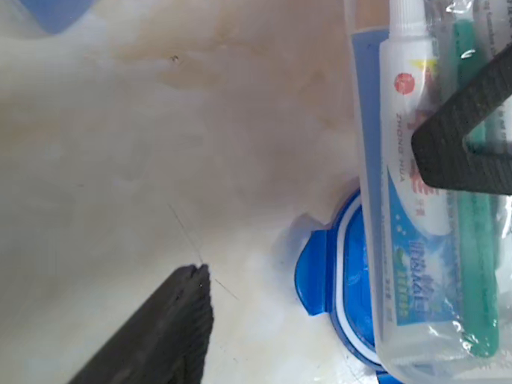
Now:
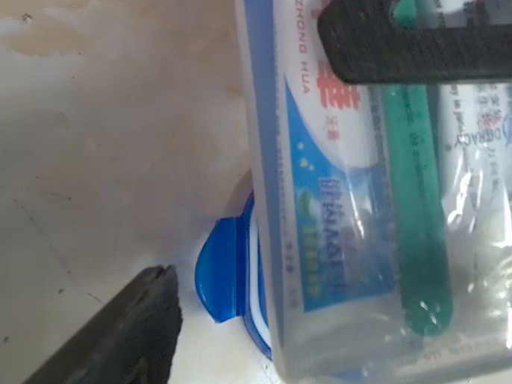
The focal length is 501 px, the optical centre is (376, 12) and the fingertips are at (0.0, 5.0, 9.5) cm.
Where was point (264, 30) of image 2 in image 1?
[374, 127]
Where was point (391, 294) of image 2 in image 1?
[456, 323]
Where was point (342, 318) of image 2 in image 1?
[422, 333]
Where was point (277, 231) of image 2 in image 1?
[380, 270]
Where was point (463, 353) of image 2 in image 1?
out of view
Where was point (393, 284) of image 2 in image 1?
[458, 318]
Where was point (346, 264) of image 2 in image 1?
[426, 299]
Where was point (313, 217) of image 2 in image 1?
[405, 265]
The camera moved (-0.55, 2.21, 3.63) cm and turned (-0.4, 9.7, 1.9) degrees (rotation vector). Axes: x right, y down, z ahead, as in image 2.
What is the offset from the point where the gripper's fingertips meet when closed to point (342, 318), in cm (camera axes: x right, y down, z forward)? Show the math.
Same point in image 1: (422, 333)
Lens distortion: small
Without the rotation = (422, 333) rotated by (0.4, -9.7, -1.9) degrees = (347, 327)
Shift in y = 327 − 318 = 9 px, too small to triangulate
Estimated depth ≈ 9.8 cm
Right of the camera ≈ -0.7 cm
Down from the camera ≈ 5.6 cm
From the fingertips = (right, down, depth) − fingertips = (-0.7, 5.6, 9.8) − (0.0, 5.0, 9.5) = (-0.7, 0.6, 0.3) cm
If I closed now, would that point be between the fingertips? yes
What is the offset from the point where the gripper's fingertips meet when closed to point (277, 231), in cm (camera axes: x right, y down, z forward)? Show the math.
Same point in image 1: (380, 270)
Lens distortion: small, but non-square pixels can throw off triangulation
Estimated depth ≈ 10.4 cm
Right of the camera ≈ -2.1 cm
Down from the camera ≈ 4.3 cm
From the fingertips = (right, down, depth) − fingertips = (-2.1, 4.3, 10.4) − (0.0, 5.0, 9.5) = (-2.1, -0.7, 0.9) cm
If I closed now, would that point be between the fingertips? maybe
